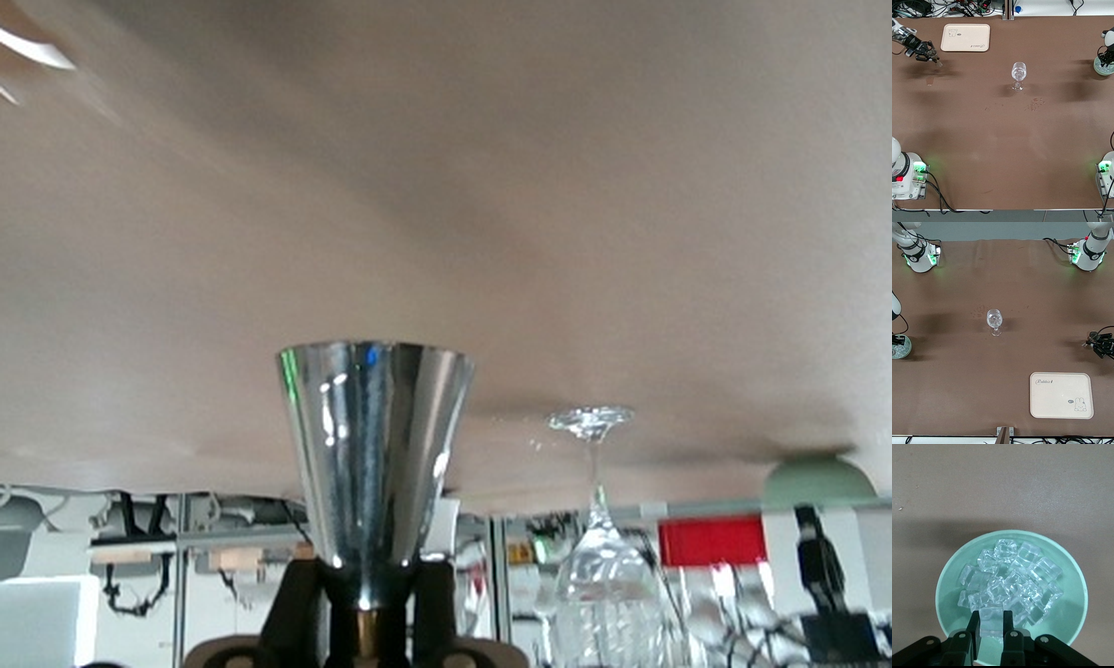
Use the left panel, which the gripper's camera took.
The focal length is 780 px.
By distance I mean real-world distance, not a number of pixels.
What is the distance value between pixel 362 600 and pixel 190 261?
0.569 feet

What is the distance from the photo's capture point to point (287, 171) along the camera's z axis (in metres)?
0.218

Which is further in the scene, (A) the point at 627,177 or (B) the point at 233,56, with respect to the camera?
(A) the point at 627,177

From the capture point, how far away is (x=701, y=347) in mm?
427

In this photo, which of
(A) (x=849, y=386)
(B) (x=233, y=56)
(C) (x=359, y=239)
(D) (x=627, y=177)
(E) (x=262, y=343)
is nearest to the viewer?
(B) (x=233, y=56)

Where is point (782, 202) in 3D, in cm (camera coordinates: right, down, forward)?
(10.8, -4.3, 25.4)

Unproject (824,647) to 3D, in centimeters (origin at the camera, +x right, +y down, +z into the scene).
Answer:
(47.8, 39.6, 99.1)

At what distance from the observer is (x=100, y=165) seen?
208mm

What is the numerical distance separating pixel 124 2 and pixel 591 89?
10.5cm

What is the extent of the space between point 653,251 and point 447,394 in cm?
16.9

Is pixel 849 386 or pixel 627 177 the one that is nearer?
pixel 627 177

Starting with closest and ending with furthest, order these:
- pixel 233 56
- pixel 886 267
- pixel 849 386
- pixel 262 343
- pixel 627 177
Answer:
pixel 233 56 → pixel 627 177 → pixel 886 267 → pixel 262 343 → pixel 849 386

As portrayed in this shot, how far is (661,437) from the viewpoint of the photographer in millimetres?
754

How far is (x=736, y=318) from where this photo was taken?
0.376m

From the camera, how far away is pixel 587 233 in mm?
270

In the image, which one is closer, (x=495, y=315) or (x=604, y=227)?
(x=604, y=227)

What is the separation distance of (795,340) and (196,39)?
0.360 metres

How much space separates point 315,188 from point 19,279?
5.33 inches

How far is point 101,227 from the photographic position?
0.243 metres

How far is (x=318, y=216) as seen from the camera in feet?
0.807

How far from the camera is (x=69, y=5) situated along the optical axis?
14.8 centimetres

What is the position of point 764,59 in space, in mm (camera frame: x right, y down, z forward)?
(72, -62, 179)

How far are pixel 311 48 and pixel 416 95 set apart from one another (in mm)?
30
